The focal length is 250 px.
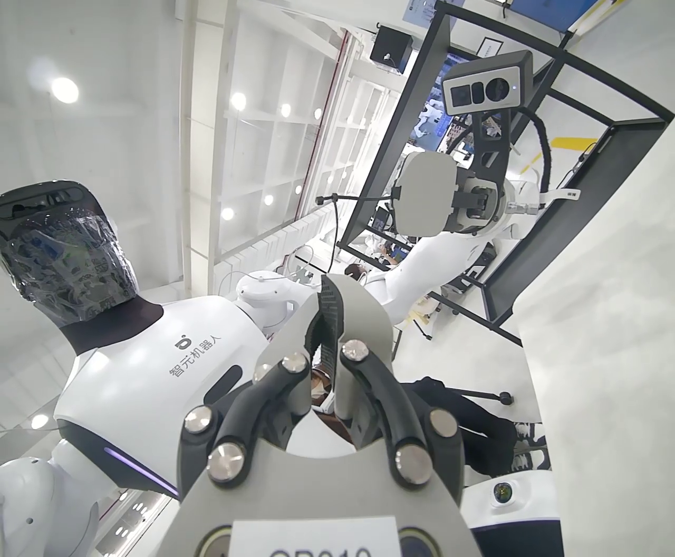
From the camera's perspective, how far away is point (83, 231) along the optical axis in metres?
0.357

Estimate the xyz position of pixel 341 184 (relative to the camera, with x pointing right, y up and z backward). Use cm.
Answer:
(28.0, 198.1, -542.1)

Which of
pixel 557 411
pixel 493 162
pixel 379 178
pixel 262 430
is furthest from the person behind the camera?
pixel 379 178

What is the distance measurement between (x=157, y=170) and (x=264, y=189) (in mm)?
1634

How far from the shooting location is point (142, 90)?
248.3 centimetres

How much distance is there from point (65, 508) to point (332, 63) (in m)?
5.370

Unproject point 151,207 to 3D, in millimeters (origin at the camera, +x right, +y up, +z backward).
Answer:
(-2229, 887, -3141)

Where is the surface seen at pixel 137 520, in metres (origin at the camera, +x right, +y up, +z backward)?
(-2.292, -2.912, -2.835)

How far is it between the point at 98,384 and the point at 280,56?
4334 mm

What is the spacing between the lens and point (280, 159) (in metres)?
4.281

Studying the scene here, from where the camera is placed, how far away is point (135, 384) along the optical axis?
0.303m

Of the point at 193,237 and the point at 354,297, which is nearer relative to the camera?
the point at 354,297

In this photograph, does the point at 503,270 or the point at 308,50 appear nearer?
the point at 503,270

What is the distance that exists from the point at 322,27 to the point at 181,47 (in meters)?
2.057

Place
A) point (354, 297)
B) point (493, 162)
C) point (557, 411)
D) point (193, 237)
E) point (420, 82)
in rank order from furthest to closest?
1. point (193, 237)
2. point (420, 82)
3. point (557, 411)
4. point (493, 162)
5. point (354, 297)

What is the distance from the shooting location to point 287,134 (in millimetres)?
4104

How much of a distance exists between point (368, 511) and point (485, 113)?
11.15 inches

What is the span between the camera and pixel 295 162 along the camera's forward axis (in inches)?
183.32

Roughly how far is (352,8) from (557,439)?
366.1 centimetres

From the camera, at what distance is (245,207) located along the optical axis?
160.89 inches

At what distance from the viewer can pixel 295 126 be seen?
13.654 feet

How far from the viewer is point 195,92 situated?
264.8cm

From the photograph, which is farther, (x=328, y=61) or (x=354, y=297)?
(x=328, y=61)
